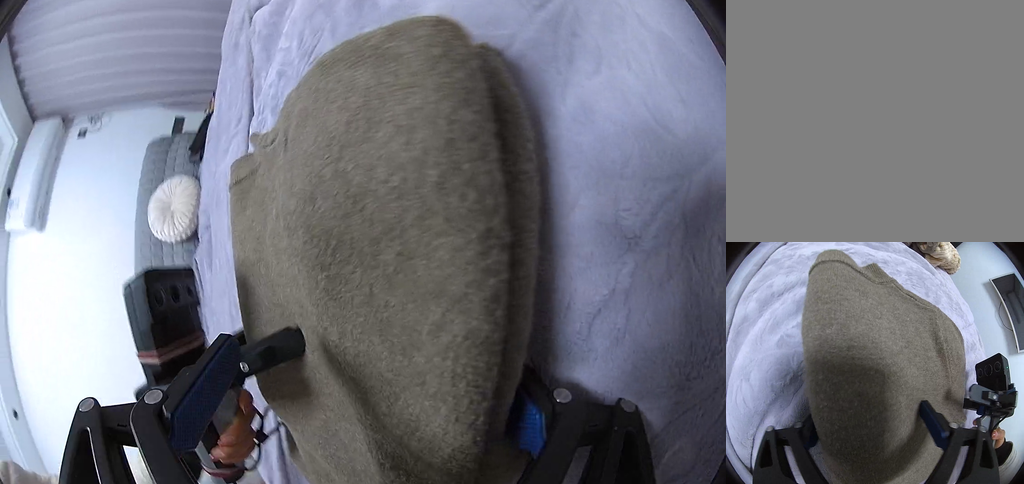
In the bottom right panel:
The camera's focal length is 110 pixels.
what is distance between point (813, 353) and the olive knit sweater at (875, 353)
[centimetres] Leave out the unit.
4.7
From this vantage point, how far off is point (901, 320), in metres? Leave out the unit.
0.119
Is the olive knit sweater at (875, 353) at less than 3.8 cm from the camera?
No
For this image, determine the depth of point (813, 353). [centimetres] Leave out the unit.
7.1
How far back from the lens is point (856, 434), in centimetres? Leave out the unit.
7.5
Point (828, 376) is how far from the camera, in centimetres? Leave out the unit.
7.3
